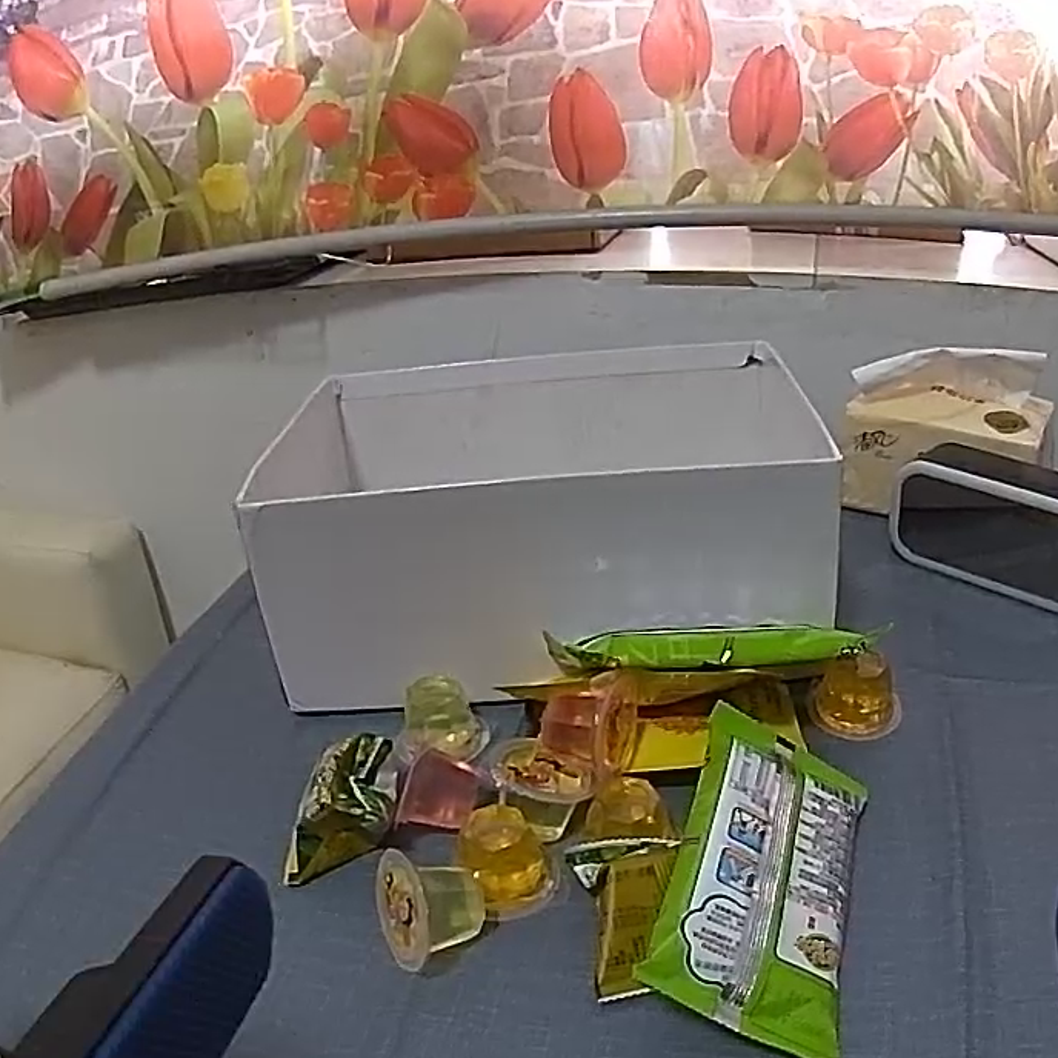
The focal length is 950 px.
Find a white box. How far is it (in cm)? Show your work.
Pixel: (446, 519)
Opposite edges: (246, 554), (838, 494)
Apparent size = √((838 - 246)² + (554 - 494)²) = 595 px
Real size ≈ 28.0 cm
Distance from the camera = focal length × real size / apparent size = 950 × 28.0 / 595 = 44.7 cm
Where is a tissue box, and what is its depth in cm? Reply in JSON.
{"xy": [891, 428], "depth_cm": 59.8}
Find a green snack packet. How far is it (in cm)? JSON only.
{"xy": [746, 941], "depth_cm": 30.7}
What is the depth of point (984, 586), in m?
0.548
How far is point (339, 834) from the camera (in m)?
0.377
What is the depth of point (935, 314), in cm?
73.1
